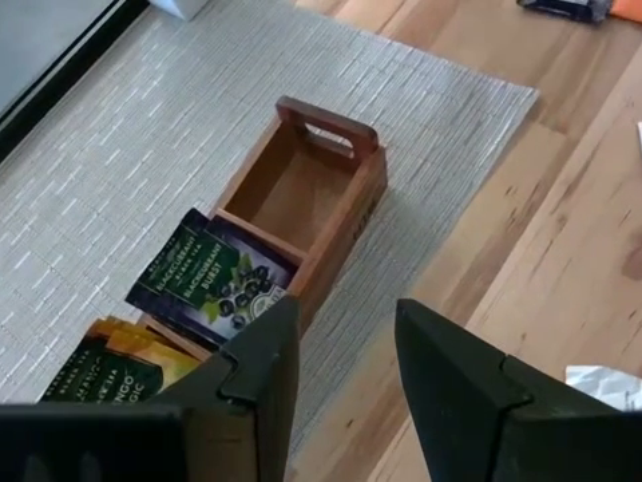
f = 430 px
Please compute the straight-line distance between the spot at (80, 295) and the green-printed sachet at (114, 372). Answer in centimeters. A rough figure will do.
12
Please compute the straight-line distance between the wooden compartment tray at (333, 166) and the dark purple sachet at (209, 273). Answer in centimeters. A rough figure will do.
12
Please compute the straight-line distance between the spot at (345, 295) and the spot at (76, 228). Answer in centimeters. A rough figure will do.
23
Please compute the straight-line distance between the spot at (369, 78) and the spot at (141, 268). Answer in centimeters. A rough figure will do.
23
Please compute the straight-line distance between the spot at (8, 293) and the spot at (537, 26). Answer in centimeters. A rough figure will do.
46
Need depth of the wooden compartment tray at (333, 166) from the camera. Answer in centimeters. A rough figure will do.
31
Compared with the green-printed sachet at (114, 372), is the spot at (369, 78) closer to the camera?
no
